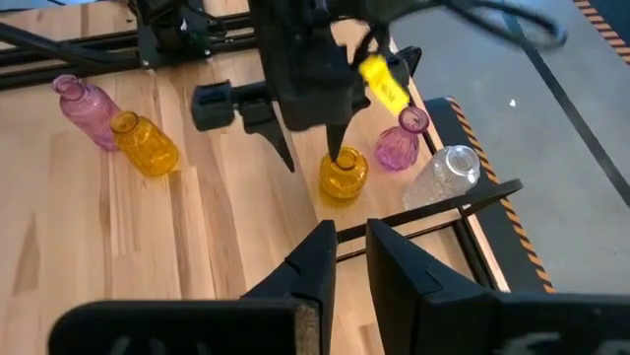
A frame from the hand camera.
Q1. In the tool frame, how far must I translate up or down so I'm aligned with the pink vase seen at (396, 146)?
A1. 5.3 cm down

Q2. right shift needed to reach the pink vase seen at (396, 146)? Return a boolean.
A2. true

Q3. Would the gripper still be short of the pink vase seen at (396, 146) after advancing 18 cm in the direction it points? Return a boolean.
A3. true

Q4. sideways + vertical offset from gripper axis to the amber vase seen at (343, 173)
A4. 1.4 cm to the right, 7.2 cm down

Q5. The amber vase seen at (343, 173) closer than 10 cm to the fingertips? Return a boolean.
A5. false

